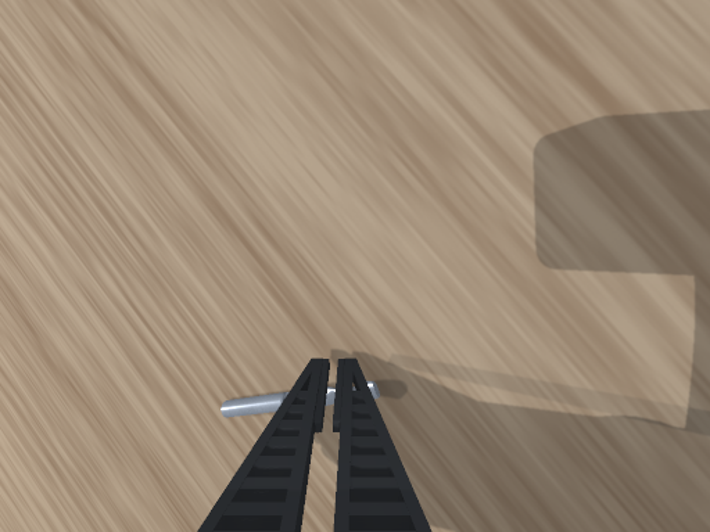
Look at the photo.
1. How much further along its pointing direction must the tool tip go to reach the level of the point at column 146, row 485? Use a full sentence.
The forward offset of the point at column 146, row 485 from the gripper's fingertips along the approach axis is 3.1 cm.
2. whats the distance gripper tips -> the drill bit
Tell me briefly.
The drill bit lies roughly 3.6 cm from the fingertips.
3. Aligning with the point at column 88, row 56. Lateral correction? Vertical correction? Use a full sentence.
Depth aside, aligning with the point at column 88, row 56 needs a move of 10.9 cm to the left and 10.9 cm up.
